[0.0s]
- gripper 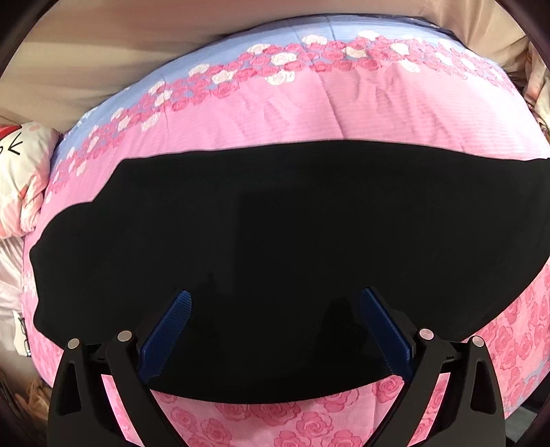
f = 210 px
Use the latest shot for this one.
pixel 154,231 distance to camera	178 mm
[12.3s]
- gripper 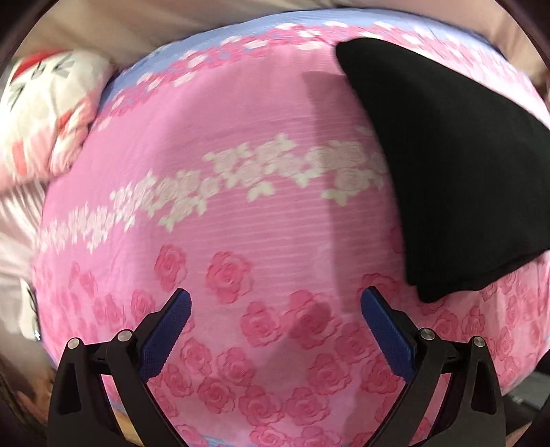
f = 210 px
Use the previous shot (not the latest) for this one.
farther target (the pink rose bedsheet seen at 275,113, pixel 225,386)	the pink rose bedsheet seen at 275,113
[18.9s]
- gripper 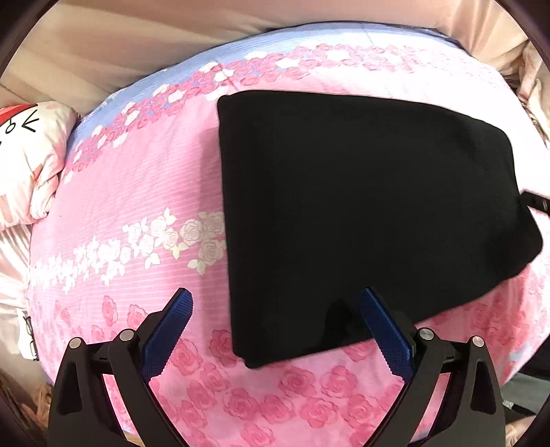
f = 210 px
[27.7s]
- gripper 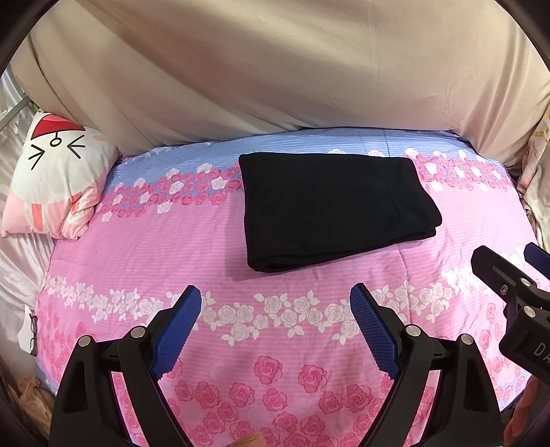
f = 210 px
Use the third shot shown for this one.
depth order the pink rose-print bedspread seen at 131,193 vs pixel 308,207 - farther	the pink rose-print bedspread seen at 131,193
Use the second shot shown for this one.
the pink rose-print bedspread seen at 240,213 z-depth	171 mm
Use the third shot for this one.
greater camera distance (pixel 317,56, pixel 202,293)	pixel 317,56
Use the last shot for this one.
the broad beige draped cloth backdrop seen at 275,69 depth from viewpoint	311 mm
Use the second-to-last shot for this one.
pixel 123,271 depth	208 mm
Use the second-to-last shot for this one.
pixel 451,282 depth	140 mm
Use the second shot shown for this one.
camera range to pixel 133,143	236 mm
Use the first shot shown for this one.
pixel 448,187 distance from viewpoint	143 mm
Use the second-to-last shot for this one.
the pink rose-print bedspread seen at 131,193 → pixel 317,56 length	361 mm
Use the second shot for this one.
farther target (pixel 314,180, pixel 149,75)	pixel 149,75
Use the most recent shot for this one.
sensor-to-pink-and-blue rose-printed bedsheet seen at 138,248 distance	357 mm
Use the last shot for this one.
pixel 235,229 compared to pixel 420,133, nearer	pixel 235,229
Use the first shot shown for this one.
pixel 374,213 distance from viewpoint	148 mm
